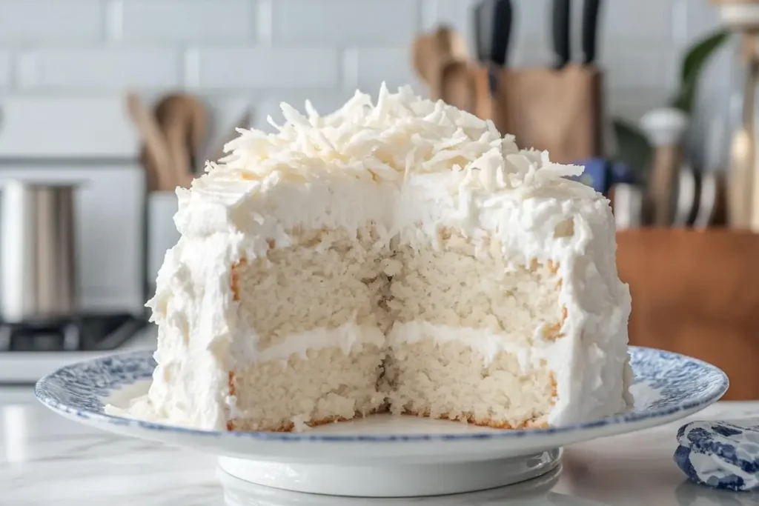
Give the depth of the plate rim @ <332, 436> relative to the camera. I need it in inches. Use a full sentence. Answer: The distance between the lens and the plate rim @ <332, 436> is 25.0 inches.
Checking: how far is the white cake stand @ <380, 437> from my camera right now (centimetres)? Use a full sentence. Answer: Looking through the camera, the white cake stand @ <380, 437> is about 63.6 centimetres away.
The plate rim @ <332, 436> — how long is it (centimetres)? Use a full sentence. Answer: The span of the plate rim @ <332, 436> along its longest direction is 29.7 centimetres.
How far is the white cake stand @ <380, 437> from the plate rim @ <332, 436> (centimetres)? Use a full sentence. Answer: The vector from the white cake stand @ <380, 437> to the plate rim @ <332, 436> has a length of 2.0 centimetres.
